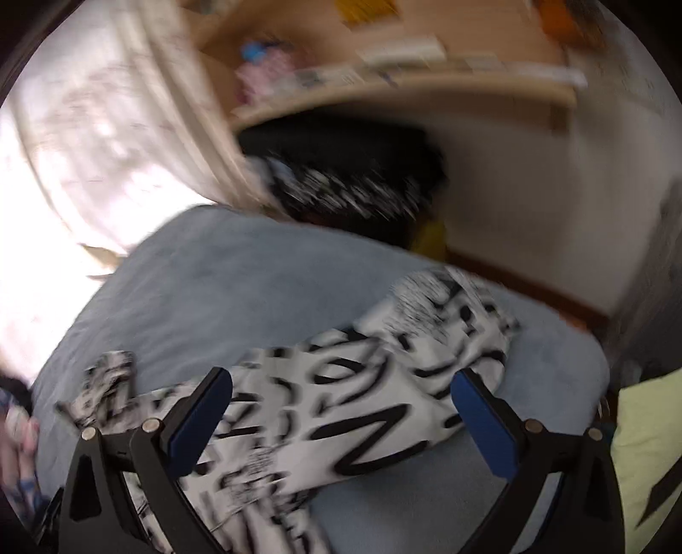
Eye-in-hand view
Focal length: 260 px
Measured from the camera, point <276, 293> is 42.6 cm away.
The range from the camera to the sleeve at <384, 392> is 24.6 cm.
The sleeve at <384, 392> lies at a distance from point <360, 80> of about 59.2 cm.
The distance between the camera and point <360, 80> comes out to 43.0 cm.
Comparing point <200, 333> with point <486, 123>, the nearer to the camera is point <200, 333>.
